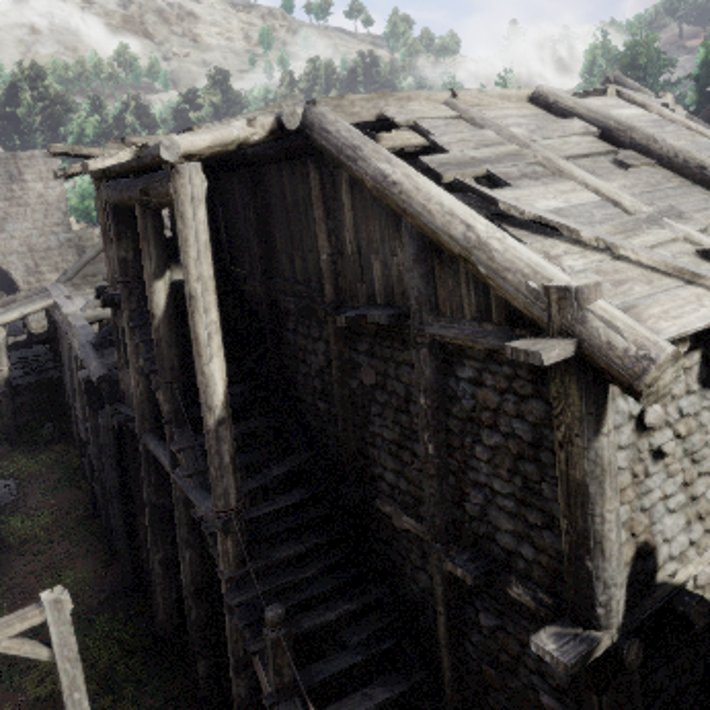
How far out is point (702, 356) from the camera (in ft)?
24.2

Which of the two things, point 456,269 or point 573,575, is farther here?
point 456,269

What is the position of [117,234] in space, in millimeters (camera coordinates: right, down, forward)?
(-4685, -2432, 12922)

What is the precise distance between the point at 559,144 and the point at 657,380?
5489 millimetres

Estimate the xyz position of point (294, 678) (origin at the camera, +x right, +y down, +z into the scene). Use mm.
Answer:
(-802, 4276, 9362)

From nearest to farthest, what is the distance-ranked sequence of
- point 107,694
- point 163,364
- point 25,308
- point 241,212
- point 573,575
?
point 573,575, point 163,364, point 241,212, point 107,694, point 25,308

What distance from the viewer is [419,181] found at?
7.98 meters

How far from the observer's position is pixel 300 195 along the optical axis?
10626 millimetres

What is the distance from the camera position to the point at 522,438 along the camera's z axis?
726 centimetres

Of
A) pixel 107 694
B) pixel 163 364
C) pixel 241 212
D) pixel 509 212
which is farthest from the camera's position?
pixel 107 694

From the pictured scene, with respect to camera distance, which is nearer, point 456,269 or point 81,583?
point 456,269

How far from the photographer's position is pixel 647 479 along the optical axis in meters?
7.00

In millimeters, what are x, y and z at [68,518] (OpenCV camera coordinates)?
(-8839, 4911, 21182)

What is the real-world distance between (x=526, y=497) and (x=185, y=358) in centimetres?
771

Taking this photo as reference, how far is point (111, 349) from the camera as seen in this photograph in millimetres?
18028

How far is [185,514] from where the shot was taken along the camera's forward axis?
12.2m

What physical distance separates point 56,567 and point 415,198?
15620 mm

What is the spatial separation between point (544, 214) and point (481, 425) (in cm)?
260

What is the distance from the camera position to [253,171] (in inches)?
466

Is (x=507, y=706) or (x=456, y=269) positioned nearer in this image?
(x=456, y=269)

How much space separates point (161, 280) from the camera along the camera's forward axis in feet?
36.9

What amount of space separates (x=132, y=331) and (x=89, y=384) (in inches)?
212

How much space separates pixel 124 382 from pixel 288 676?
8292mm
